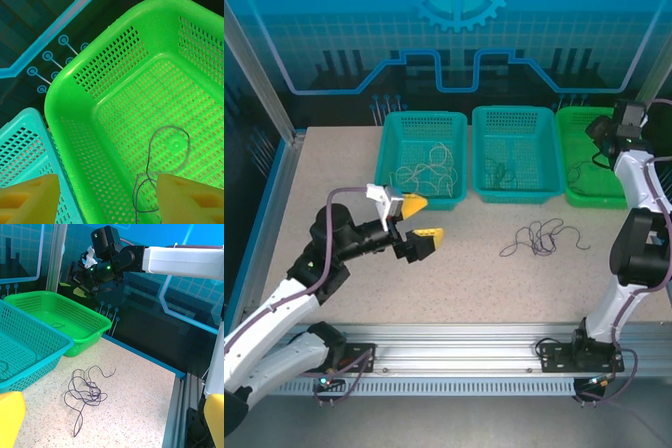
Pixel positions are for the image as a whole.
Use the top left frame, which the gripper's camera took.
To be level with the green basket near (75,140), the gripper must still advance 16.7 cm.
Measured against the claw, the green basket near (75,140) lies left.
